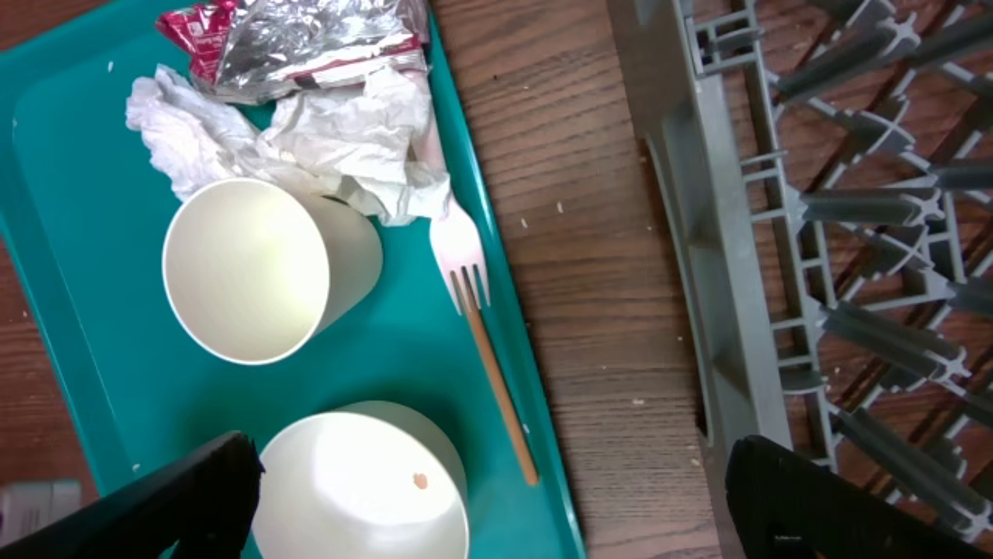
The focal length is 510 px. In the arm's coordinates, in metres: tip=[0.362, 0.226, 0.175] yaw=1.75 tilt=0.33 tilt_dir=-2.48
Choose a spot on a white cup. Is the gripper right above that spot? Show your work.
White cup: at (273, 250)
Going straight down, the gripper lands at: (546, 296)
Offset right in the image ≈ -0.140 m
Offset up in the image ≈ 0.024 m
Image right, in the arm's axes = (cos(yaw), sin(yaw)) = (cos(1.75), sin(1.75)) = (-0.178, 0.984)
Image up, in the arm's axes = (-sin(yaw), cos(yaw)) = (-0.984, -0.178)
Move = offset right · image right + offset up · image up = -0.140 · (-0.178, 0.984) + 0.024 · (-0.984, -0.178) = (0.001, -0.142) m
Goal = tip + move = (0.362, 0.226) + (0.001, -0.142) = (0.363, 0.084) m
Length of the move = √(0.001² + (-0.142)²) = 0.142 m
Lined up (within 0.02 m)? 0.142 ≥ 0.02, so no
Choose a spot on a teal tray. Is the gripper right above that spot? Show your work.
Teal tray: at (157, 396)
Going straight down, the gripper lands at: (546, 296)
Offset right in the image ≈ -0.248 m
Offset up in the image ≈ -0.075 m
Image right, in the arm's axes = (cos(yaw), sin(yaw)) = (cos(1.75), sin(1.75)) = (-0.178, 0.984)
Image up, in the arm's axes = (-sin(yaw), cos(yaw)) = (-0.984, -0.178)
Move = offset right · image right + offset up · image up = -0.248 · (-0.178, 0.984) + (-0.075) · (-0.984, -0.178) = (0.118, -0.231) m
Goal = tip + move = (0.362, 0.226) + (0.118, -0.231) = (0.480, -0.005) m
Length of the move = √(0.118² + (-0.231)²) = 0.259 m
Lined up (within 0.02 m)? 0.259 ≥ 0.02, so no
